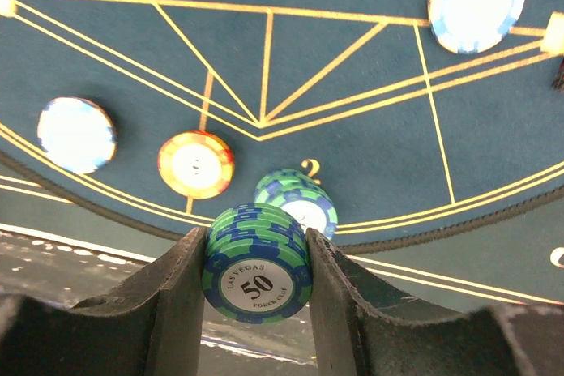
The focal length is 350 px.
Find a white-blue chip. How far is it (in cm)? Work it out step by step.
Position in the image: (472, 19)
Endpoints: (431, 24), (514, 24)
Size in the image = 514 − 431 = 83 px
Physical size ≈ 3.7 cm
Distance = focal length × physical size ÷ size in the image = 350 × 3.7 ÷ 83 = 15.6 cm
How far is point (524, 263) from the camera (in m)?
0.24
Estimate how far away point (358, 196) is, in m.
0.22
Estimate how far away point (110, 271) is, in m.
0.27
